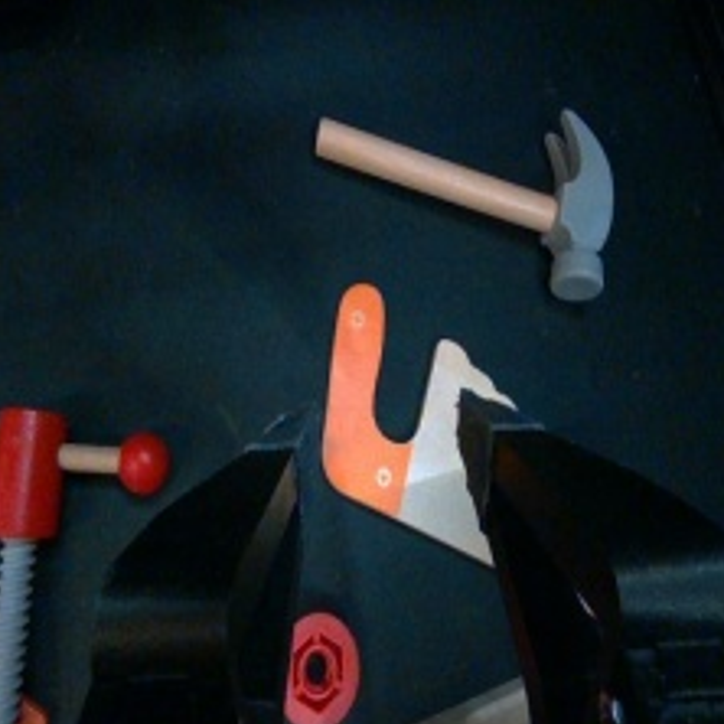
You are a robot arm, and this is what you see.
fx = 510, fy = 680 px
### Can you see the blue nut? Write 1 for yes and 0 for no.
0

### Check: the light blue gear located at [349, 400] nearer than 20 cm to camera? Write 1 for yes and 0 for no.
I'd need a view that shows the light blue gear, and this one doesn't.

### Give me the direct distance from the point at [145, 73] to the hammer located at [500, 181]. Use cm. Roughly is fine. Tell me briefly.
20 cm or so.

